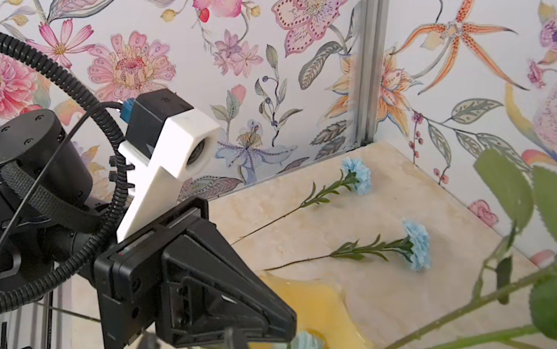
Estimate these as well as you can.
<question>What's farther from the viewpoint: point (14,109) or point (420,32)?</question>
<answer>point (420,32)</answer>
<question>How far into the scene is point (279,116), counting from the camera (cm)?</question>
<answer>78.3</answer>
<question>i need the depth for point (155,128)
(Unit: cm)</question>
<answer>18.6</answer>
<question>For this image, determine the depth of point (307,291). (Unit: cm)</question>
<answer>36.6</answer>
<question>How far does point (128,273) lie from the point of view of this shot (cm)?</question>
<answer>19.1</answer>
